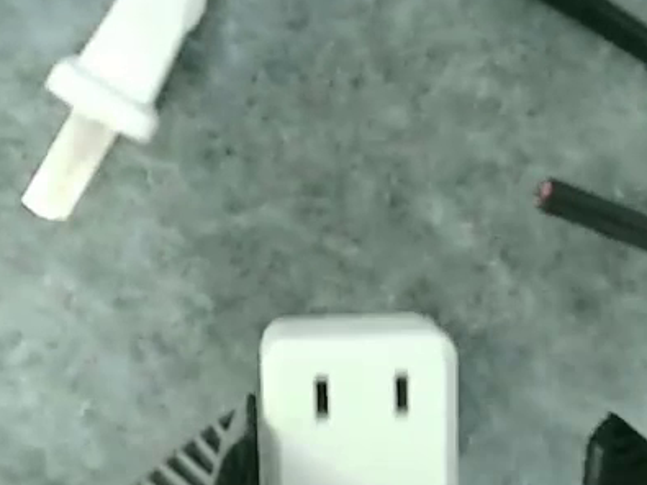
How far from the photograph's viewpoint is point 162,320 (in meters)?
0.115

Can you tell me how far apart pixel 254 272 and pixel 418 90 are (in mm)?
36

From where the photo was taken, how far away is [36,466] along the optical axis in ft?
0.387

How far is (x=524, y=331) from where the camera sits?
122mm

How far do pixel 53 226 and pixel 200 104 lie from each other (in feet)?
0.093

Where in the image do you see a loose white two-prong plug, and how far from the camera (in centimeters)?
[133,48], 9.2 centimeters

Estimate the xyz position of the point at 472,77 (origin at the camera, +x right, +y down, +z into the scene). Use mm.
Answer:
(22, -24, 111)

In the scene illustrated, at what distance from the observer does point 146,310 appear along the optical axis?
0.114 m

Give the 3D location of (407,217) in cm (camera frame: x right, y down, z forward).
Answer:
(1.3, -0.4, 11.5)

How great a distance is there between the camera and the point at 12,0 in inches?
4.05

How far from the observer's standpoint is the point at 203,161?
0.360 feet

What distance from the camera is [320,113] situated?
11.0 centimetres

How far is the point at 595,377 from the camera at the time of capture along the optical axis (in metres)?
0.125

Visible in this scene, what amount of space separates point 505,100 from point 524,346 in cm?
4.0

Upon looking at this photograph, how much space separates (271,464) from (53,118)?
58 mm
